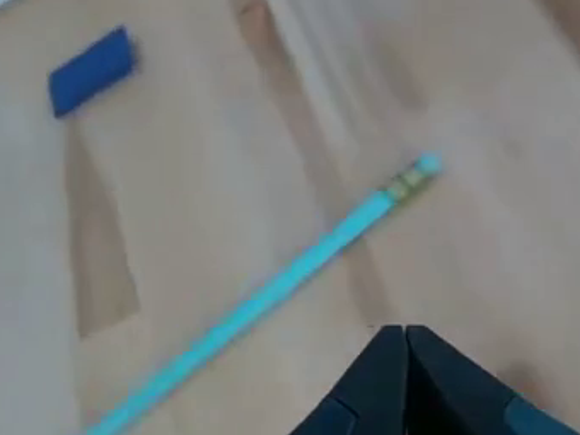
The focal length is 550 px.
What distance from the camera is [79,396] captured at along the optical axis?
0.742 feet

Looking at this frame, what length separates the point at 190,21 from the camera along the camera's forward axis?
0.843 feet

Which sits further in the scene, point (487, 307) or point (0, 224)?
point (0, 224)

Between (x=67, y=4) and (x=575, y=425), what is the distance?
0.294 meters

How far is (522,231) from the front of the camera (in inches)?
6.64

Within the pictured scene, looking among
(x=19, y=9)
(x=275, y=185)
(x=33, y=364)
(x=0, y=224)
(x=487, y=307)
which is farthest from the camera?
(x=19, y=9)

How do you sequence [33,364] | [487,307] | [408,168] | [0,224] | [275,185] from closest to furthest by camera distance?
[487,307] → [408,168] → [275,185] → [33,364] → [0,224]

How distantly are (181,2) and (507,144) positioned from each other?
0.534 feet

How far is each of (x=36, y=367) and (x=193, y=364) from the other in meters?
0.078

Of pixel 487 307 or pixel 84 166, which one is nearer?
pixel 487 307

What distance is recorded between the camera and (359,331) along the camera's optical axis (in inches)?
7.21

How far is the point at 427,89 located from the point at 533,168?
0.048 metres

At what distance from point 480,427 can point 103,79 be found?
0.245 meters

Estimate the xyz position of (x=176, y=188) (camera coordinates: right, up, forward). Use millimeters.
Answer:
(-45, 11, 234)

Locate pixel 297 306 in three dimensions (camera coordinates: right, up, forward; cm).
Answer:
(0.3, -3.1, 19.5)

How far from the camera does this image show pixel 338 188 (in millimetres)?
201

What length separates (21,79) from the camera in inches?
11.64

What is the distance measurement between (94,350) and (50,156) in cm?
9.7

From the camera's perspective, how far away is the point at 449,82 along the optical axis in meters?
0.194

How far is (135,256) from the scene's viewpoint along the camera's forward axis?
23.3 centimetres

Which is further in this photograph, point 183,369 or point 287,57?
point 287,57

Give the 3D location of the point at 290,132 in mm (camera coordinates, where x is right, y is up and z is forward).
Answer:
(1, 33, 217)

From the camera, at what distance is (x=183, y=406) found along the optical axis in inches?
8.06
